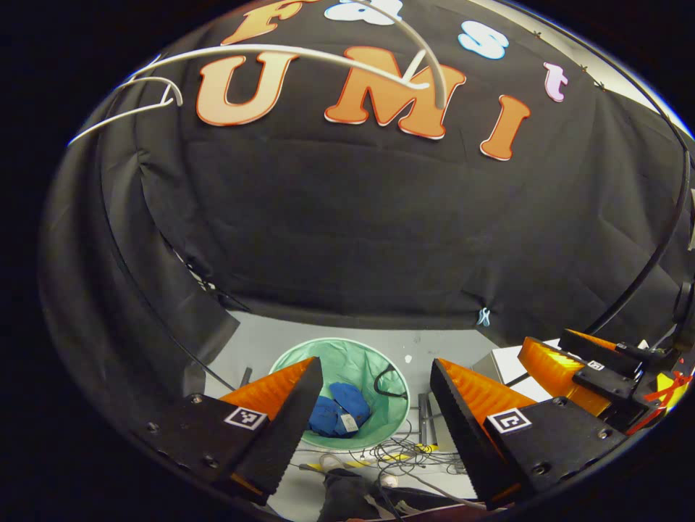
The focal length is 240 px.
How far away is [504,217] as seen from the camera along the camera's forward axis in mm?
716

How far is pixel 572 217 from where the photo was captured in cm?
56.9

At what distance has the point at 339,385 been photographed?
0.743 meters

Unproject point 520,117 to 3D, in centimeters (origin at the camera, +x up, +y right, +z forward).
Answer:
(53.3, 51.7, 43.7)

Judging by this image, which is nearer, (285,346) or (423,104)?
(423,104)

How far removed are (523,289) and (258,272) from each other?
4.026 feet

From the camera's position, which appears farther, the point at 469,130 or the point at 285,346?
the point at 285,346

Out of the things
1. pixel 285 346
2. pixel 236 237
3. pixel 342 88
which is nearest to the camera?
pixel 342 88

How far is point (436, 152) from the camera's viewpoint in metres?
0.581

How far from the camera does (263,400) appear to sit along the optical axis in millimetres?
90

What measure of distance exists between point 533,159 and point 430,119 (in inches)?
16.53

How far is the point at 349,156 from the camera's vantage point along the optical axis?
60.3 cm

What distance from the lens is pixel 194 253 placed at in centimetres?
87.3

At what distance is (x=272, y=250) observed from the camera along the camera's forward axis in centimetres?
87.3

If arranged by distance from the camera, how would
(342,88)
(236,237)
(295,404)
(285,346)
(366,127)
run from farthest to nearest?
(285,346) → (236,237) → (366,127) → (342,88) → (295,404)

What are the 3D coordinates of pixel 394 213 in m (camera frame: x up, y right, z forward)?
(0.180, 0.153, 0.746)

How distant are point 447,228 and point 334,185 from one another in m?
0.436

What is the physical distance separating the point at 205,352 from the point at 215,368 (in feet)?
0.326

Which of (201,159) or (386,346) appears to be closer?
(201,159)

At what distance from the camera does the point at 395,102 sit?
1.518 ft

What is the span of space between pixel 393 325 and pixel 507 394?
3.806 feet

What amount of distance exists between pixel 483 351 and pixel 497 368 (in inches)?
29.95

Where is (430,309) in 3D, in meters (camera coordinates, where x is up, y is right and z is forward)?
(-0.294, 0.436, 1.152)
